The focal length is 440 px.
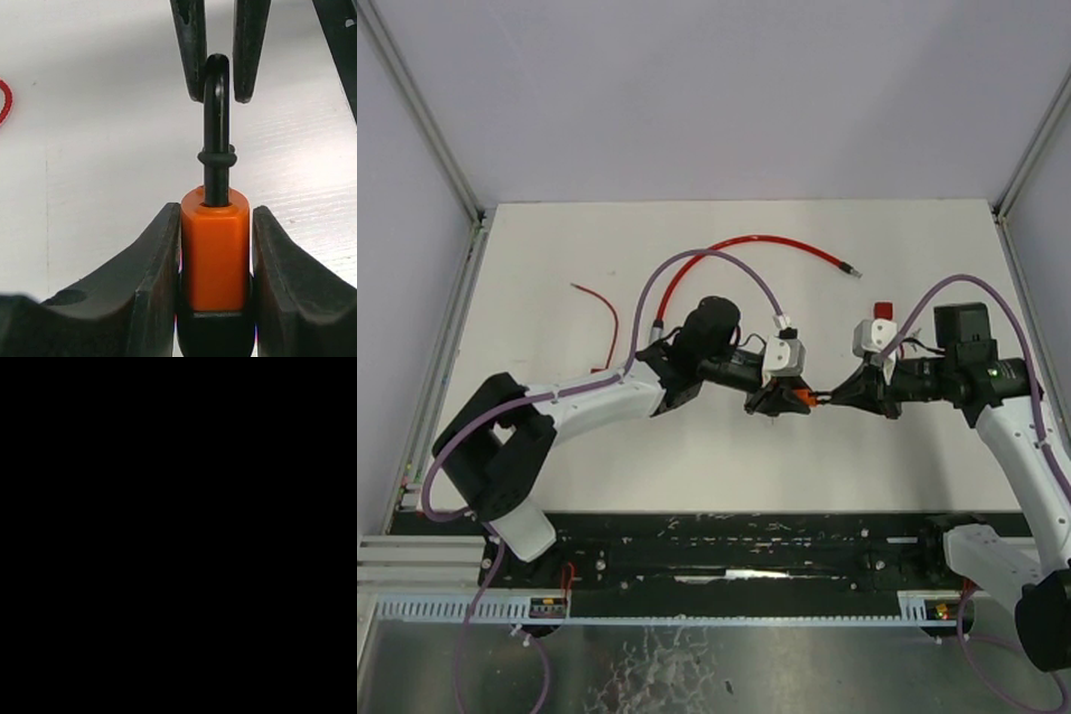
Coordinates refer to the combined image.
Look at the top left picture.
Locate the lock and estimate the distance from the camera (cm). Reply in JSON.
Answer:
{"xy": [215, 260], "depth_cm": 11.3}

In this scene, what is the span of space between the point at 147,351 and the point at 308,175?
25.7cm

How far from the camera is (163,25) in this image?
1.243 feet

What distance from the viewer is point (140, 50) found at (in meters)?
0.372

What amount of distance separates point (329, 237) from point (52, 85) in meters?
0.250

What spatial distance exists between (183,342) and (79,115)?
267mm

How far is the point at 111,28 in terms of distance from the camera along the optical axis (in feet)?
1.263

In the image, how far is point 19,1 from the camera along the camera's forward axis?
410 millimetres

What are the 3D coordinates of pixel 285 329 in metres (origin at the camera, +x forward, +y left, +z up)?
(0.064, -0.016, -0.022)

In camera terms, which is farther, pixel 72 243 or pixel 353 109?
pixel 353 109

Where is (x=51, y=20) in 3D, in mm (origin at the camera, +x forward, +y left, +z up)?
(396, 112, 141)

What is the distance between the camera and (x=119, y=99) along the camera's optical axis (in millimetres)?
356

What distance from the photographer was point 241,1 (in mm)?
104

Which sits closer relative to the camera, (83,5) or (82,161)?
(82,161)

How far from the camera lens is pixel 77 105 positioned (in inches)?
14.12

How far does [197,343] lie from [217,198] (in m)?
0.038

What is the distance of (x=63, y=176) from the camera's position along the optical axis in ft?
1.104
